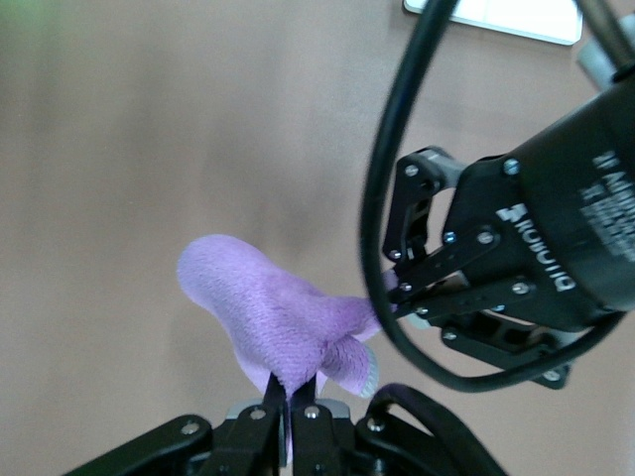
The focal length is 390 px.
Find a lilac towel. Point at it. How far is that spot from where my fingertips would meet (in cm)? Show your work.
Where the fingertips would meet: pixel (294, 379), depth ≈ 16.4 cm
Lilac towel: pixel (292, 331), depth ≈ 15.5 cm
Ahead = object depth - fingertip depth = 15.5 - 16.4 = -0.9 cm
Right of the fingertips ≈ 0.0 cm
Down from the fingertips ≈ -2.2 cm
Straight-line distance = √(ahead² + right² + down²) = √((-0.9)² + 0.0² + (-2.2)²) = 2.4 cm
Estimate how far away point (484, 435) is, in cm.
45.0
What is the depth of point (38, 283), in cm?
41.7
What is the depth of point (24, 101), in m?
0.437
